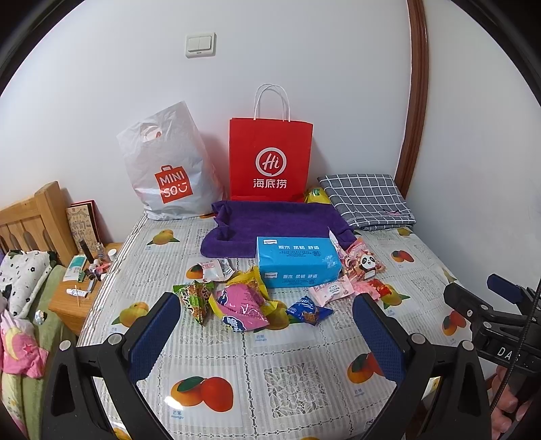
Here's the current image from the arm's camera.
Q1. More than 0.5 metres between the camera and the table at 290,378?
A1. No.

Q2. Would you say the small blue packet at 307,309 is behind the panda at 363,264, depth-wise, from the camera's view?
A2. No.

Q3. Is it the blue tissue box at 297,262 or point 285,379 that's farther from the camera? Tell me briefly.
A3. Probably the blue tissue box at 297,262.

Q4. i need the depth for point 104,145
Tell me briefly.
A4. Estimated at 0.507 metres.

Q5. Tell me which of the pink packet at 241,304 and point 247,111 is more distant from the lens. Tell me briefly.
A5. I'd go with point 247,111.

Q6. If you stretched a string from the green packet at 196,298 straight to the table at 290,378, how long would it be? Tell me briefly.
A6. It comes to 0.183 metres.

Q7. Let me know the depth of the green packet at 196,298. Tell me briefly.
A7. That's 0.295 metres.

